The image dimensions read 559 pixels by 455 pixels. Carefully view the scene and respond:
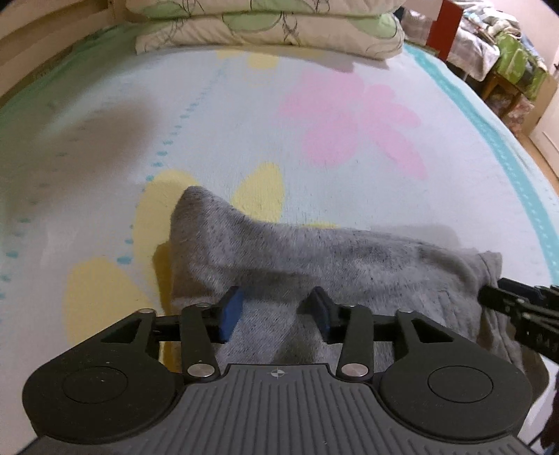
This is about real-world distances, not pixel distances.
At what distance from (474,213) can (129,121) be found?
446 mm

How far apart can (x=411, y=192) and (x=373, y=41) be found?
1.540 feet

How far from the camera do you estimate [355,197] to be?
0.23 metres

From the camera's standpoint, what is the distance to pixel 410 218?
0.22m

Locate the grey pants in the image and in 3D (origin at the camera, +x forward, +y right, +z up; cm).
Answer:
(314,252), at (15.1, 2.2, -1.1)

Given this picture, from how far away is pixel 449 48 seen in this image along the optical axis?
715 mm

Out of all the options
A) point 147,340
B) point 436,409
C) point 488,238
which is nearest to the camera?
point 436,409

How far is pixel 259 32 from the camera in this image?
455mm

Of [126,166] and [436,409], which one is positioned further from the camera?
[126,166]

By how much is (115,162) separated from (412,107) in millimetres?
466

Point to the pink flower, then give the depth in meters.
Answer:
(349,118), 0.318 meters

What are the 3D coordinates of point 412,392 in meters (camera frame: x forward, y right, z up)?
(0.048, 0.033, -0.038)

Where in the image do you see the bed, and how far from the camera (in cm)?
(244,122), 28.5 cm

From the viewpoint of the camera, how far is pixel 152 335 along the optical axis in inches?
3.09

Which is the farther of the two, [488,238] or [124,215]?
[488,238]

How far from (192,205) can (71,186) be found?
0.18 metres

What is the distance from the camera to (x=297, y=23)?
440 mm

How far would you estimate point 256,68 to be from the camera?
394 millimetres

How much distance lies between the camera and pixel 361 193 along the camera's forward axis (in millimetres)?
236

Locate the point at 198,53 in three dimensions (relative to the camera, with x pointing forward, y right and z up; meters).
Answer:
(0.434, -0.164, 0.377)
